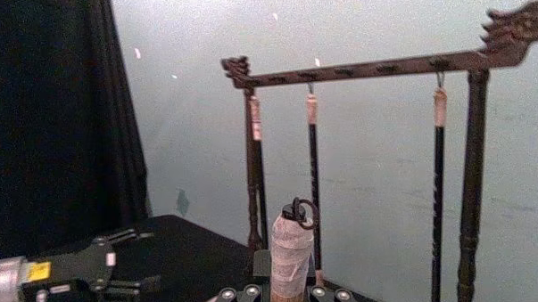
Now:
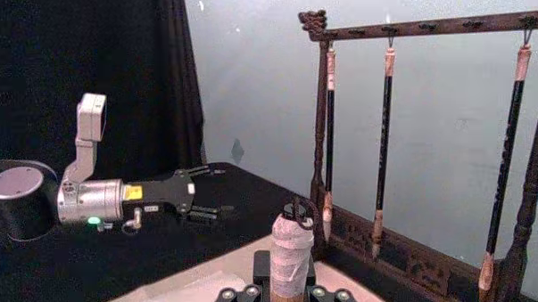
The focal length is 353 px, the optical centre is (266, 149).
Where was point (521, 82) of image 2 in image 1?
[441, 128]
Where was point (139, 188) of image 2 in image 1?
[46, 265]
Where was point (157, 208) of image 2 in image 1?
[68, 287]
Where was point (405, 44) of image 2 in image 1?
[336, 86]
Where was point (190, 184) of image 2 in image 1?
[110, 254]
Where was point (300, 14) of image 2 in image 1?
[222, 61]
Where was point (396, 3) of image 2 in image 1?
[324, 46]
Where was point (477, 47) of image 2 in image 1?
[405, 87]
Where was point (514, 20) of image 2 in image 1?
[425, 63]
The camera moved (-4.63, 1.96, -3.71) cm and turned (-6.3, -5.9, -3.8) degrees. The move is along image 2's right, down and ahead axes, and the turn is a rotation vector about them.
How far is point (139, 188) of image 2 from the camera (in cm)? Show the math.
Match in image 1: (46, 265)
Lens distortion: small
With the camera's turn undone = (46, 265) rotated by (6.3, 5.9, 3.8) degrees = (93, 206)
Parallax in x = 93 - 139 = -46 px
Pixels from centre = 93 - 266 = -173 px
Depth = (focal length · move right - pixels from centre · move ahead) / parallax = (353 · (-4.63) - (-173) · (-3.71)) / (-46) = (-1634.39 - 641.83) / (-46) = -2276.22 / (-46) = 49.5 cm
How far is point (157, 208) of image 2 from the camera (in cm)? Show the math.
Match in image 1: (68, 287)
Lens distortion: small
With the camera's turn undone = (68, 287) rotated by (6.3, 5.9, 3.8) degrees = (112, 227)
Parallax in x = 112 - 157 = -45 px
Pixels from centre = 112 - 266 = -154 px
Depth = (focal length · move right - pixels from centre · move ahead) / parallax = (353 · (-4.63) - (-154) · (-3.71)) / (-45) = (-1634.39 - 571.34) / (-45) = -2205.73 / (-45) = 49.0 cm
